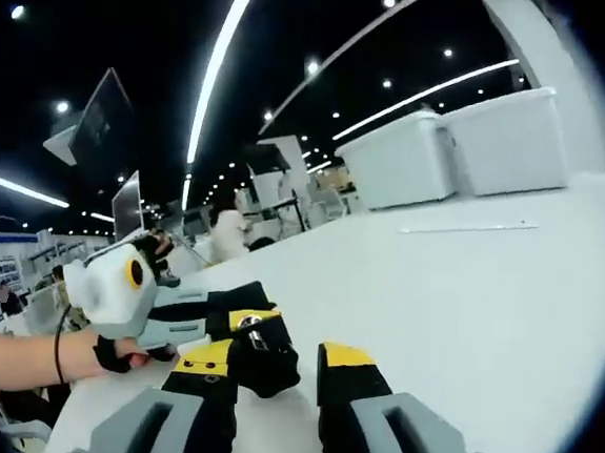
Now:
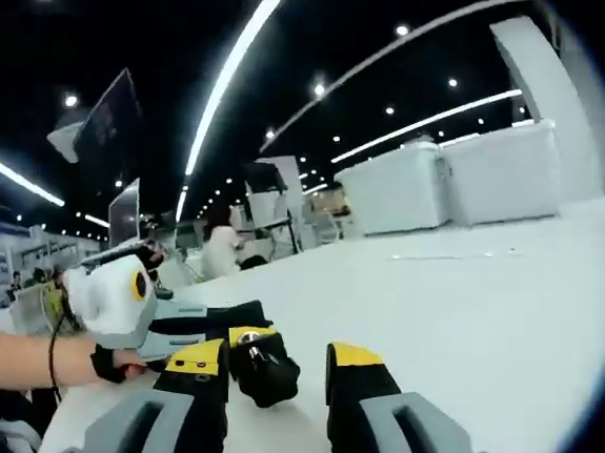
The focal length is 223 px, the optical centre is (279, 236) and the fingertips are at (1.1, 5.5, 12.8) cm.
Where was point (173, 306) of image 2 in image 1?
[173, 293]
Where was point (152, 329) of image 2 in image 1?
[151, 317]
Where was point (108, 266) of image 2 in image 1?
[103, 257]
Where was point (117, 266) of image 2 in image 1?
[111, 256]
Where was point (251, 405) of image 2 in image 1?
[254, 396]
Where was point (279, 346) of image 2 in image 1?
[281, 329]
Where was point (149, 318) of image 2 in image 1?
[148, 307]
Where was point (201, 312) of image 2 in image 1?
[201, 297]
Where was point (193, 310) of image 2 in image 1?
[193, 295]
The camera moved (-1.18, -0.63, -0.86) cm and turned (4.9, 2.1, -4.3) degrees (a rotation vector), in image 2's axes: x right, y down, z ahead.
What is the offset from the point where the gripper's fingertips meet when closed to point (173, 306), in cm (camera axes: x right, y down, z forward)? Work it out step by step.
Same point in image 1: (173, 293)
Lens distortion: too large to triangulate
Depth by eye ~ 21.5 cm
Right of the camera ~ -11.6 cm
Down from the camera ~ 7.6 cm
From the fingertips = (right, down, depth) - fingertips = (-11.6, 7.6, 21.5) - (1.1, 5.5, 12.8) = (-12.7, 2.1, 8.7) cm
Would closing now pinch that exact spot? no
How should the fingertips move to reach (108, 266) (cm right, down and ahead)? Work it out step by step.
Same point in image 1: (103, 257)
Lens distortion: too large to triangulate
Depth by eye ~ 15.1 cm
Right of the camera ~ -14.9 cm
Down from the camera ~ 2.6 cm
From the fingertips = (right, down, depth) - fingertips = (-14.9, 2.6, 15.1) - (1.1, 5.5, 12.8) = (-16.0, -2.9, 2.3) cm
Would closing now pinch that exact spot? no
